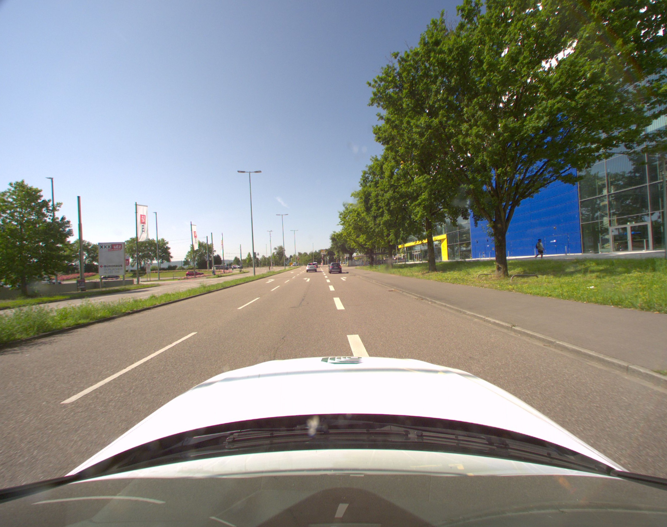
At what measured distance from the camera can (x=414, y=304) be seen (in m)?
8.82

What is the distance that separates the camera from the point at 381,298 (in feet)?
33.6

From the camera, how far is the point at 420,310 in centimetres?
762

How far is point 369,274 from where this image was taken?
87.7ft

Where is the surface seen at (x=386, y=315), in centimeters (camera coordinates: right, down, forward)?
(138, 151, 719)

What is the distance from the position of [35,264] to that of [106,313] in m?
22.6

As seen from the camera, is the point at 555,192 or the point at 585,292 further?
the point at 555,192

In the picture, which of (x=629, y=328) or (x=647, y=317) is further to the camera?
(x=647, y=317)

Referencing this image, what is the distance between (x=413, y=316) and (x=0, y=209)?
33004 mm

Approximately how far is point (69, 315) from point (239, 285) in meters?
11.9

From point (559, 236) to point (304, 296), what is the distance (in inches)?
1168

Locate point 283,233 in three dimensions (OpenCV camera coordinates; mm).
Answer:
(-12124, -6267, 55015)

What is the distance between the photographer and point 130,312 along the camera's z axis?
847cm

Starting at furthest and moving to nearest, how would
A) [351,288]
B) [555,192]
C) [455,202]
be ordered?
[555,192]
[455,202]
[351,288]

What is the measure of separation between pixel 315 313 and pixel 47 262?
2830 cm

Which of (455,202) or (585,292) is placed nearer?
(585,292)

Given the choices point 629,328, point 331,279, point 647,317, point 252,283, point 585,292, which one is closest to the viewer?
point 629,328

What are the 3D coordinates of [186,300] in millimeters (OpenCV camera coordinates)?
(-6961, 1727, 11456)

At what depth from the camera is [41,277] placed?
22.3 meters

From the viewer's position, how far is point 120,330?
628 cm

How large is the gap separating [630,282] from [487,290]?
3848mm

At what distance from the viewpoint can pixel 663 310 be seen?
5317 mm

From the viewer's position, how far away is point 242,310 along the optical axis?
330 inches
